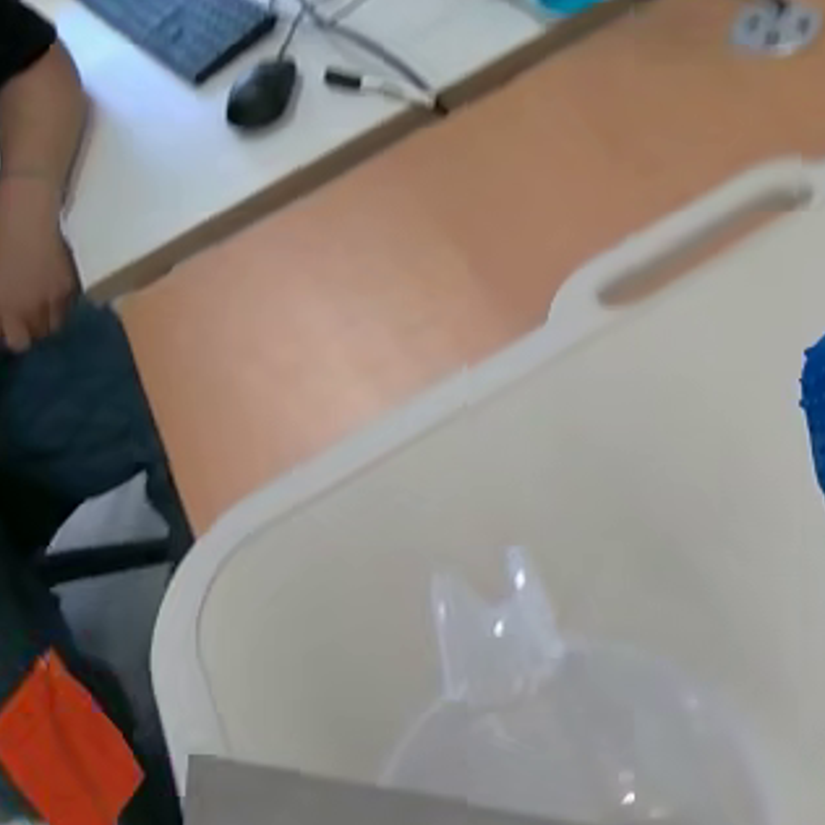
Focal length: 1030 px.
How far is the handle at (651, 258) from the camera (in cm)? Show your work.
Physical span ≈ 13.0 cm
Opposite edges: (551, 316), (808, 170)
Apparent span = √((808 − 551)² + (316 − 170)²) = 296 px
Distance = focal length × physical span / apparent span = 1030 × 13.0 / 296 = 45.2 cm
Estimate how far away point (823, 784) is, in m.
0.287
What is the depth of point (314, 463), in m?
0.411
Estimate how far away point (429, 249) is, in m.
0.809
